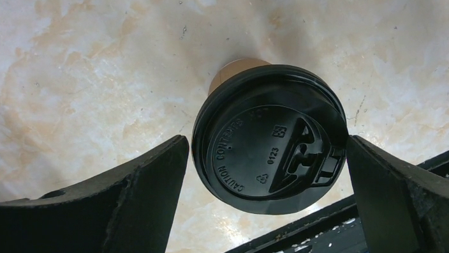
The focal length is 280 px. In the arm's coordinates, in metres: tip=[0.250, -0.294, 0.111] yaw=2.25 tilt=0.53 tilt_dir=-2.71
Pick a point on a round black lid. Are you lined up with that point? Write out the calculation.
Round black lid: pixel (270, 137)
Going straight down, the gripper lands at: (266, 143)
Gap right in the picture ≈ 0.001 m
Gap up in the picture ≈ 0.007 m
Picture right, in the arm's axes = (cos(yaw), sin(yaw)) = (cos(2.25), sin(2.25)) = (-0.628, 0.778)
Picture up, in the arm's axes = (-sin(yaw), cos(yaw)) = (-0.778, -0.628)
Move = gap right × picture right + gap up × picture up = 0.001 × (-0.628, 0.778) + 0.007 × (-0.778, -0.628) = (-0.006, -0.004) m
Target = tip + move = (0.250, -0.294) + (-0.006, -0.004) = (0.244, -0.298) m
Length of the move = √((-0.006)² + (-0.004)²) = 0.007 m
Lined up (within 0.02 m)? 0.007 < 0.02, so yes
